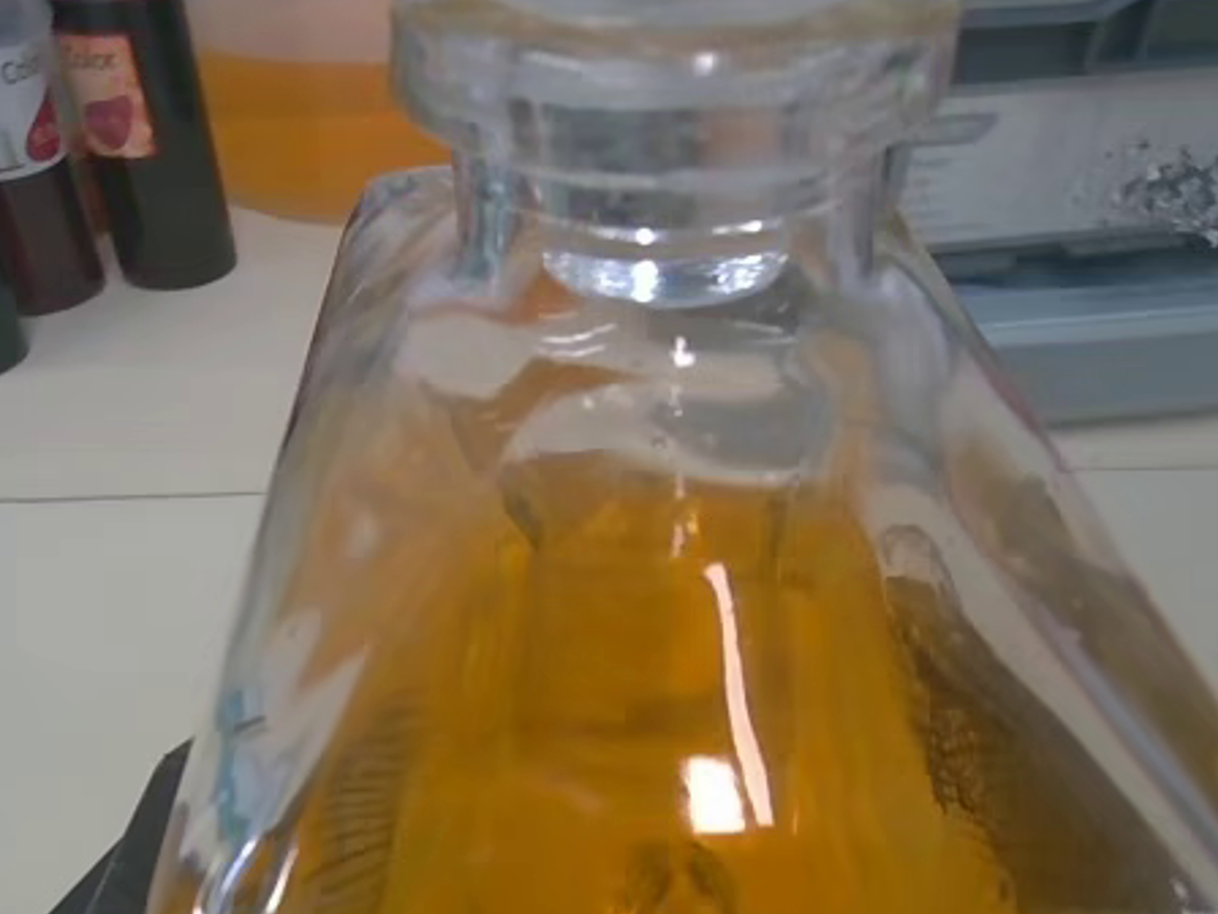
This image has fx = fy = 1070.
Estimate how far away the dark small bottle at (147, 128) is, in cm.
31.2
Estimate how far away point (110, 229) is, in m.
0.329
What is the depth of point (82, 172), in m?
0.318
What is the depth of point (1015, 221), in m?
0.260
